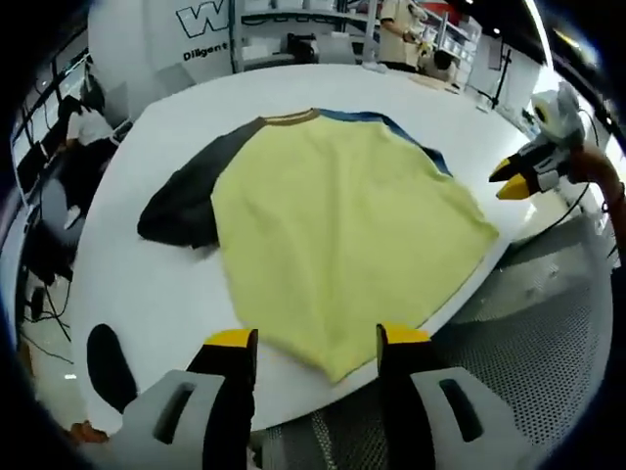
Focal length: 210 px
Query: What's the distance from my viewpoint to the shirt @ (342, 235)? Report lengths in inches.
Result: about 8in
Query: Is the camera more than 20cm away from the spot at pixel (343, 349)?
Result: no
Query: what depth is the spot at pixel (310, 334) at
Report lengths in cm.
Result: about 16cm
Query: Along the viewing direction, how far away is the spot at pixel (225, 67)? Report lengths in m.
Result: about 1.65m
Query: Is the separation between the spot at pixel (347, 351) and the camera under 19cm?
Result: yes
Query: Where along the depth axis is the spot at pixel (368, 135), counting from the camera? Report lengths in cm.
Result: about 34cm
